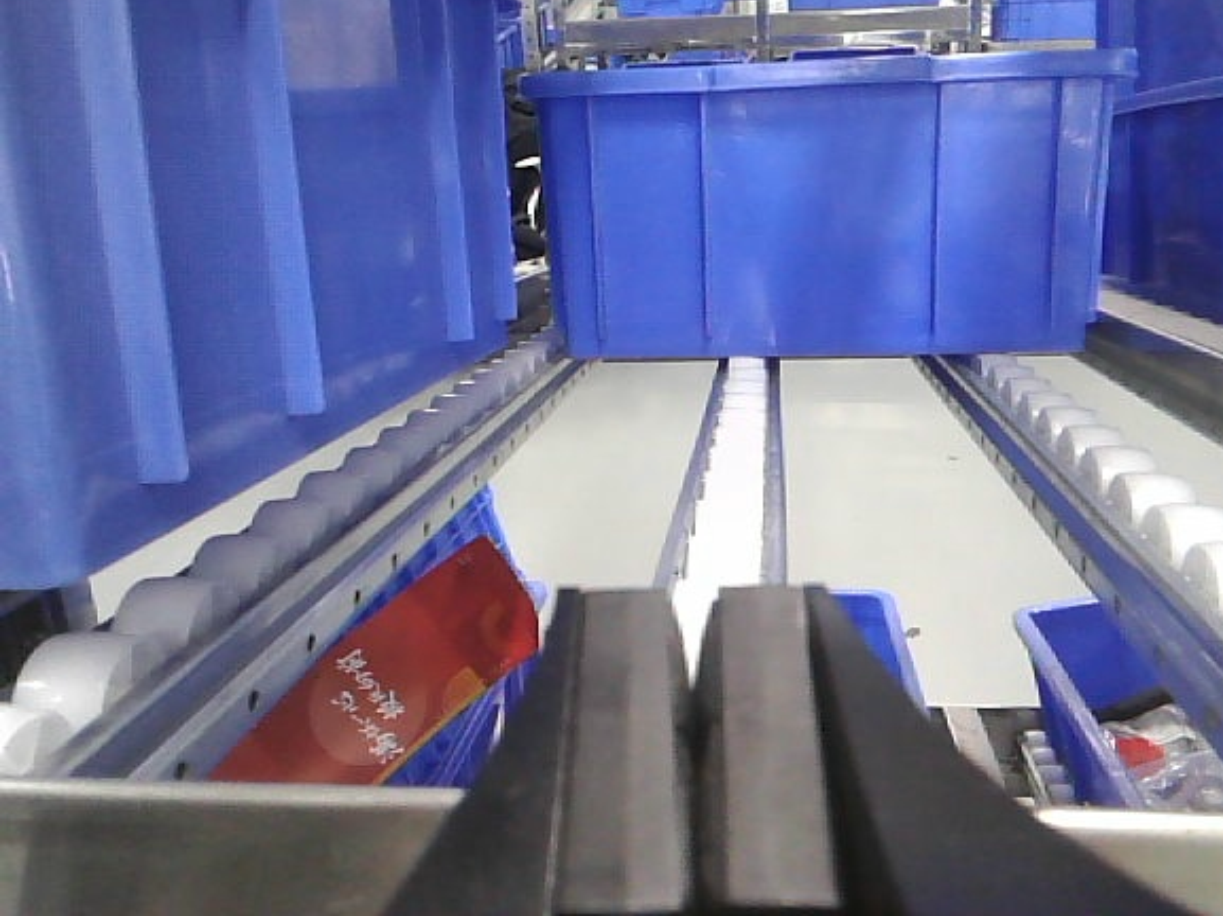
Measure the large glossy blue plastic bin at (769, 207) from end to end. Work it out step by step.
True size ≈ 32.7 cm
Endpoints: (549, 214), (1100, 199)
Size in the image = sqrt((1100 - 549)^2 + (214 - 199)^2) = 551 px
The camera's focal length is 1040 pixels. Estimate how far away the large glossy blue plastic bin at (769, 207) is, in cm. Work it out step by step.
Distance from the camera = focal length * true size / size in the image = 1040 * 32.7 / 551 = 61.7 cm
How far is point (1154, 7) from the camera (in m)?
0.777
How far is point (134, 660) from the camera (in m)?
0.267
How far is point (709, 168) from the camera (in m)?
0.622
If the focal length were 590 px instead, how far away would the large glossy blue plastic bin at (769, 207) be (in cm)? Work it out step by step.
Distance from the camera = focal length * true size / size in the image = 590 * 32.7 / 551 = 35.0 cm
